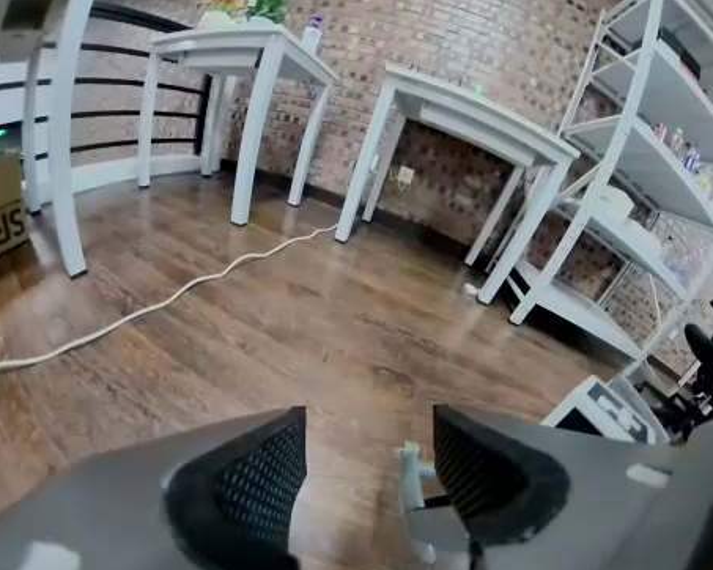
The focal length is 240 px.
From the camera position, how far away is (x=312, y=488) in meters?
0.276

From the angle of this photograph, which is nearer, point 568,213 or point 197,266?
point 197,266

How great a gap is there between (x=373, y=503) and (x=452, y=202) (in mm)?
1467

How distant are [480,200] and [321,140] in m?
1.061

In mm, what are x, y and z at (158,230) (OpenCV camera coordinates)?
(-695, -194, 699)

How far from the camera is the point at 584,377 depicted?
723 millimetres

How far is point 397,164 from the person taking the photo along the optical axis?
1.340 meters

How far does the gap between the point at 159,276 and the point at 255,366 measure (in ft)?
1.255

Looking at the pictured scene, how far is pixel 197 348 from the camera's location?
0.411m

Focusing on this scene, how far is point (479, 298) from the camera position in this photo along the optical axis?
100.3 cm

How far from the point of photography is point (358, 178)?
92.4 cm

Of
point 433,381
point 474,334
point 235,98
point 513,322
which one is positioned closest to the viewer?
point 433,381

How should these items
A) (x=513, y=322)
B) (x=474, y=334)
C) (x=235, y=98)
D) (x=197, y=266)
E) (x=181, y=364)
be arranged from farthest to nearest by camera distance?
(x=235, y=98) → (x=513, y=322) → (x=474, y=334) → (x=197, y=266) → (x=181, y=364)

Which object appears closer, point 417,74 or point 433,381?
point 433,381

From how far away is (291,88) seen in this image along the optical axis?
4.235 ft

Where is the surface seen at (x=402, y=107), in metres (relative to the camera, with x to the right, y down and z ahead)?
(0.216, -0.892, 1.028)

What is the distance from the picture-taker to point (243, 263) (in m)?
0.697

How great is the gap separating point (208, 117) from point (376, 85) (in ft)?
3.457

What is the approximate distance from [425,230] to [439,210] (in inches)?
6.18

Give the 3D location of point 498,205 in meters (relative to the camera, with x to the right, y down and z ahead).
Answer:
(0.811, -0.469, 1.209)

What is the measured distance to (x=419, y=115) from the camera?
1.033 meters

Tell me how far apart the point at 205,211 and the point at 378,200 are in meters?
0.982

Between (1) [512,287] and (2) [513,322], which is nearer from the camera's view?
(2) [513,322]
